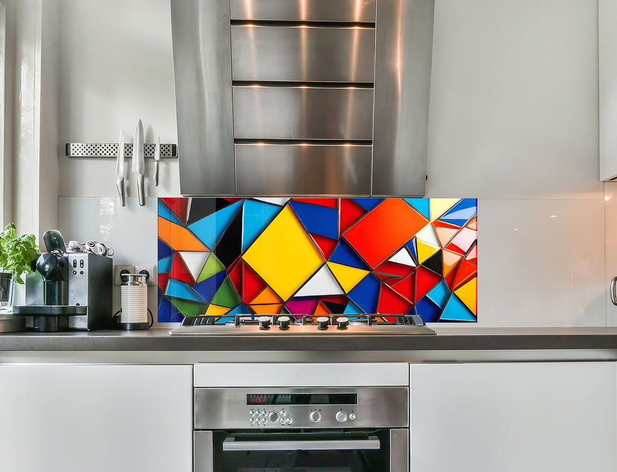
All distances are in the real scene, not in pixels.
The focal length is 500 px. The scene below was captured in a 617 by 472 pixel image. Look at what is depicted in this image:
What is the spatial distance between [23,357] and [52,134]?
0.93 m

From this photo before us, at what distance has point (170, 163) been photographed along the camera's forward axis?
2049 mm

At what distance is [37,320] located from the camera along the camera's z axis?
1693 mm

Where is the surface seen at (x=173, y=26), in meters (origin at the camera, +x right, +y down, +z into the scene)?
(-0.50, -0.78, 1.86)

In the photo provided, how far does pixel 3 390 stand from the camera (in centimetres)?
147

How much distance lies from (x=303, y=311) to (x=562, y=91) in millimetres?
1413

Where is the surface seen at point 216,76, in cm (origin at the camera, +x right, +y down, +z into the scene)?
(-35, -60, 189)

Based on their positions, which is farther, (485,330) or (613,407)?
(485,330)

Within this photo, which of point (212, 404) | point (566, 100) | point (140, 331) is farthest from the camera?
point (566, 100)

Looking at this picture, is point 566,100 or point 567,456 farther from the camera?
point 566,100

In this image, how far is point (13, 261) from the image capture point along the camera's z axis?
5.42 ft

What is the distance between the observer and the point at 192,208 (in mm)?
2055

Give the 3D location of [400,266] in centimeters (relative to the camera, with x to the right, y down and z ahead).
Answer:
(38, 13, 206)

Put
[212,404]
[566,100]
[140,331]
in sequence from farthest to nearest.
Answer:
1. [566,100]
2. [140,331]
3. [212,404]

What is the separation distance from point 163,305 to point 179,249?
0.77 ft

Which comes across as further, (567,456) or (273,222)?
(273,222)

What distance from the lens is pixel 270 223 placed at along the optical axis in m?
2.06

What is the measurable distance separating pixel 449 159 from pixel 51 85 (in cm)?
164

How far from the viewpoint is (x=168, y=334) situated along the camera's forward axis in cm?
154

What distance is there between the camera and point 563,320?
205 cm

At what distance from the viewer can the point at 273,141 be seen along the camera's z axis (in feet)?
6.35

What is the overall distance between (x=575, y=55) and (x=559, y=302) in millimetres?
1030

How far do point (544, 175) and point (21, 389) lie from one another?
205 centimetres
